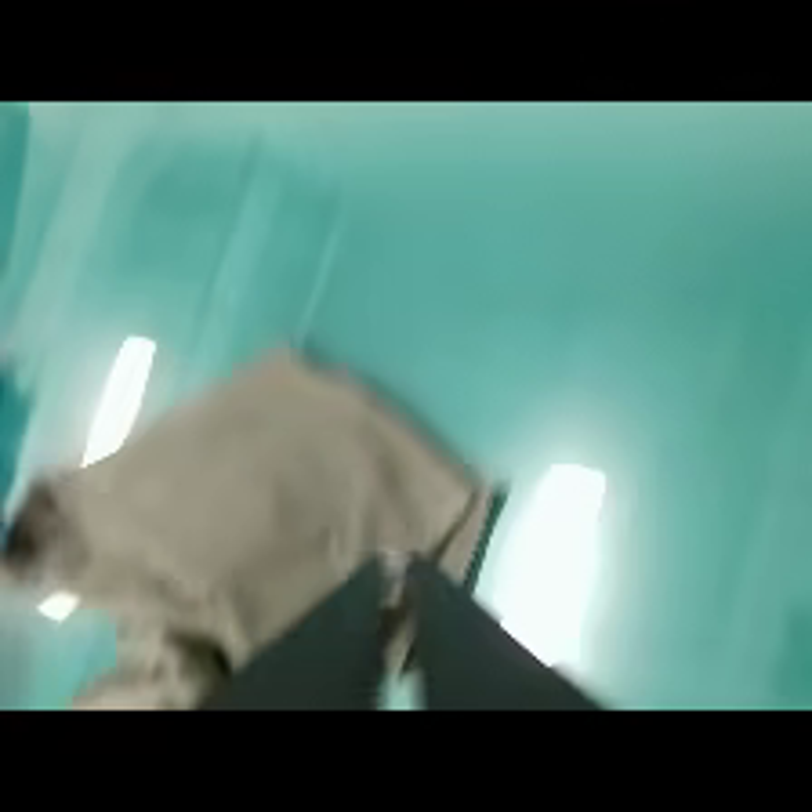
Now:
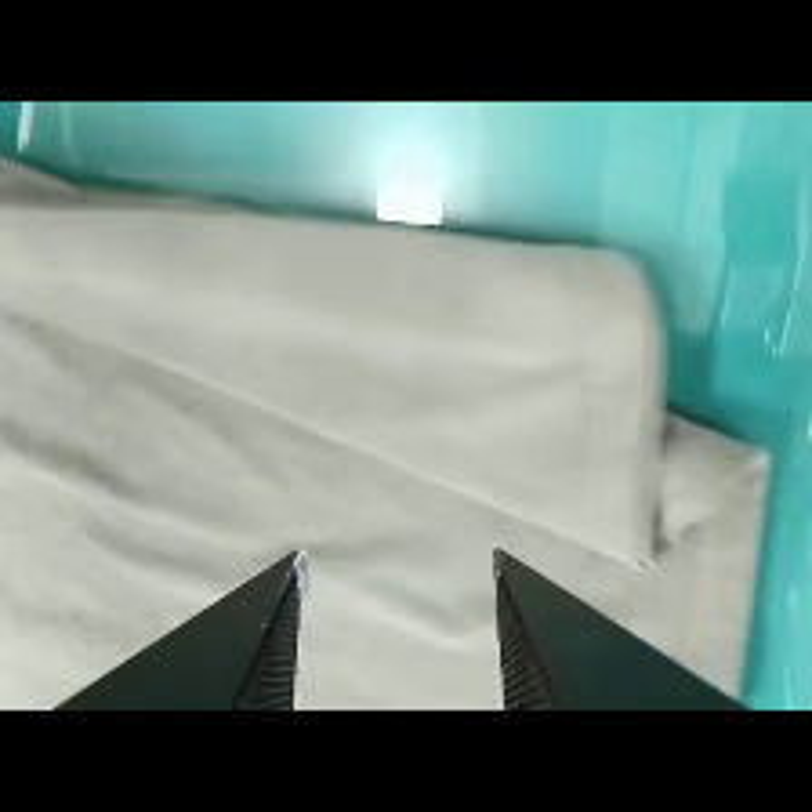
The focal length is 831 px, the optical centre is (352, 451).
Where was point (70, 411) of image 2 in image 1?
[393, 364]
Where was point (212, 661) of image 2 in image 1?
on the gripper
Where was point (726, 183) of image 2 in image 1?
out of view
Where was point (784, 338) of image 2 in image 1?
out of view
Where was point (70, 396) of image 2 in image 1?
[397, 354]
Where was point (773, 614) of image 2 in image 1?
out of view
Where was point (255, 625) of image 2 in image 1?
on the gripper
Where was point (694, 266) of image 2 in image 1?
out of view
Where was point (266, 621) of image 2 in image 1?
on the gripper
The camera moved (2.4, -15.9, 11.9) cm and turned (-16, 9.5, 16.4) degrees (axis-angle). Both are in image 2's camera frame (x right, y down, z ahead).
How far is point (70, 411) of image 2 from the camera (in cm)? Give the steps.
Same point in image 1: (393, 364)
Lens distortion: small
Without the rotation = (393, 364) rotated by (16, -9.5, -16.4) degrees = (190, 128)
Shift in y = 128 - 411 = -283 px
Pixels from centre = 128 - 451 = -323 px
Depth = (focal length * move down - pixels from centre * move ahead) / shift = (831 * (-15.9) - (-323) * 11.9) / (-283) = (-13212.9 - (-3843.7)) / (-283) = -9369.2 / (-283) = 33.1 cm
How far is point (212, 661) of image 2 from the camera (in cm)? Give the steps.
Same point in image 1: it moves with the camera, so can't triangulate
Depth ~ 11.6 cm
